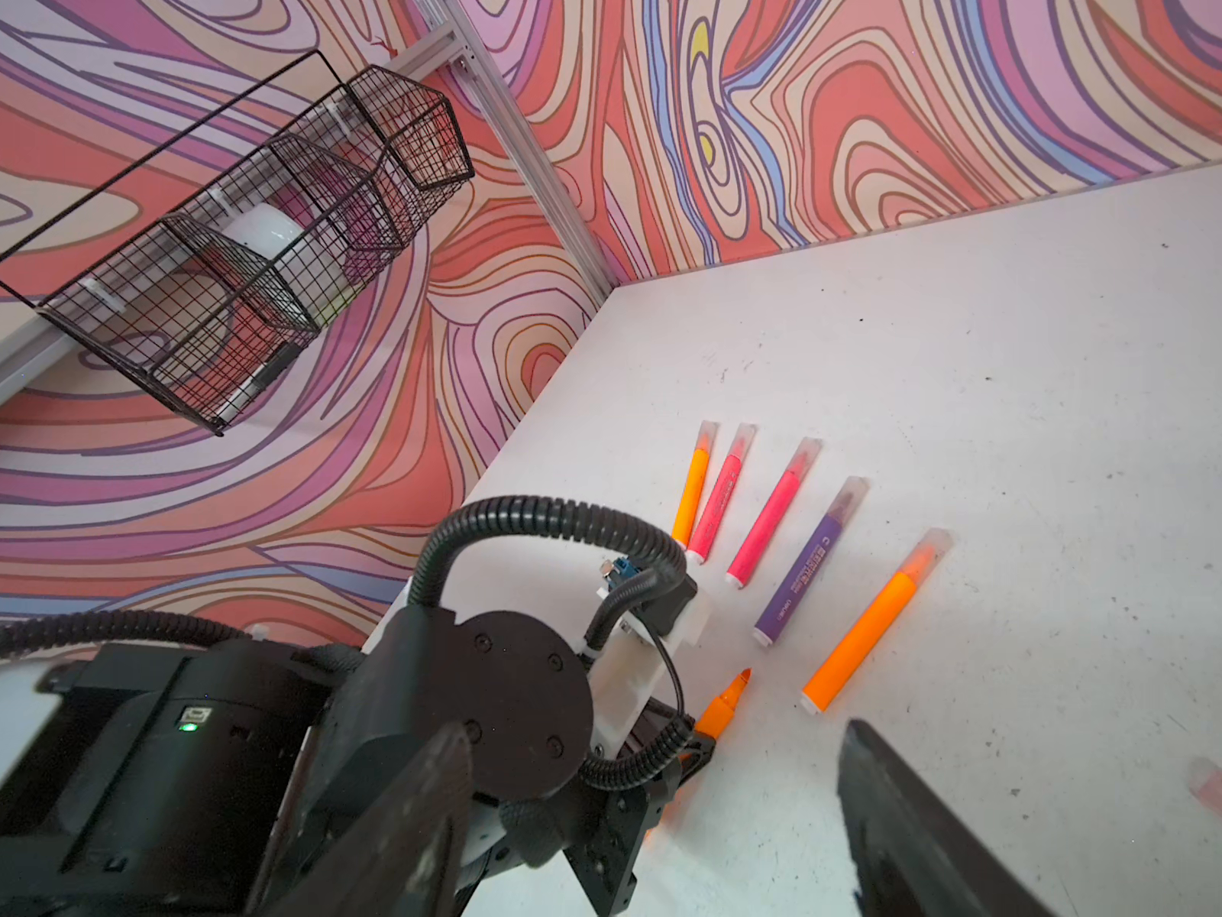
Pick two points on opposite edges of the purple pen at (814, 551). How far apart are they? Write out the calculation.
Real span ≈ 14.1 cm
Edges: (759, 643), (860, 478)
Apparent span = √((860 - 759)² + (643 - 478)²) = 193 px
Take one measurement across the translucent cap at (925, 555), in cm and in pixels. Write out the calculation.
Real span ≈ 4.0 cm
Edges: (908, 577), (945, 531)
Apparent span = √((945 - 908)² + (577 - 531)²) = 59 px
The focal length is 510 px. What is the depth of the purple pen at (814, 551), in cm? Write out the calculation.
Distance = focal length × real span / apparent span = 510 × 14.1 / 193 = 37.3 cm
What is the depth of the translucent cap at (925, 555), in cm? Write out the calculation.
Distance = focal length × real span / apparent span = 510 × 4.0 / 59 = 34.6 cm
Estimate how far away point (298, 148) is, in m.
0.542
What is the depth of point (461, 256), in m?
0.718
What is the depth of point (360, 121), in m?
0.584
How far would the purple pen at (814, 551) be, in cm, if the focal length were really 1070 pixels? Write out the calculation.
Distance = focal length × real span / apparent span = 1070 × 14.1 / 193 = 78.2 cm
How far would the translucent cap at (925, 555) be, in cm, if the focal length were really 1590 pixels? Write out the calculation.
Distance = focal length × real span / apparent span = 1590 × 4.0 / 59 = 107.8 cm
